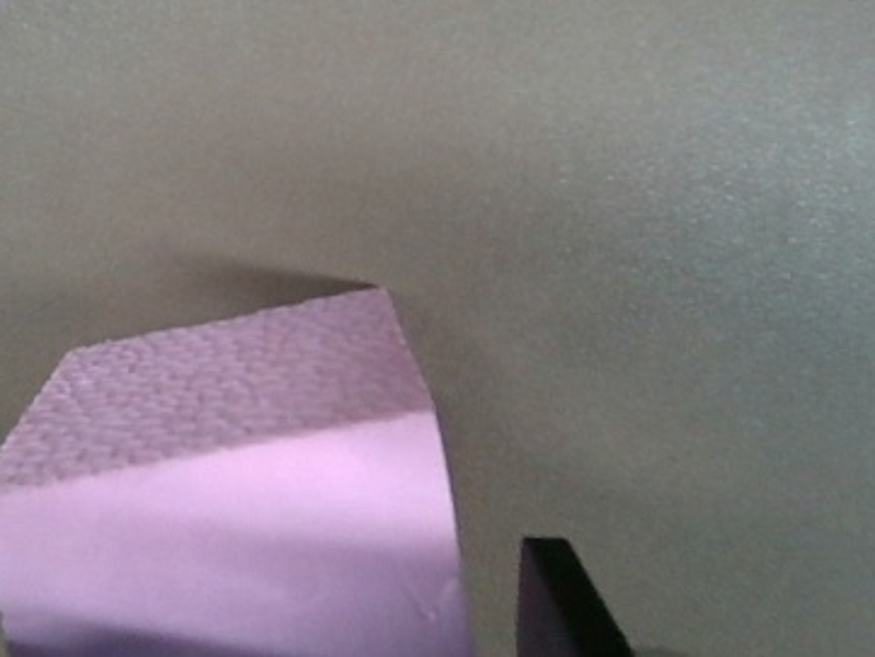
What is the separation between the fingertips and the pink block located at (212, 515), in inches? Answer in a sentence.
Measured from the fingertips, the pink block located at (212, 515) is 2.2 in away.

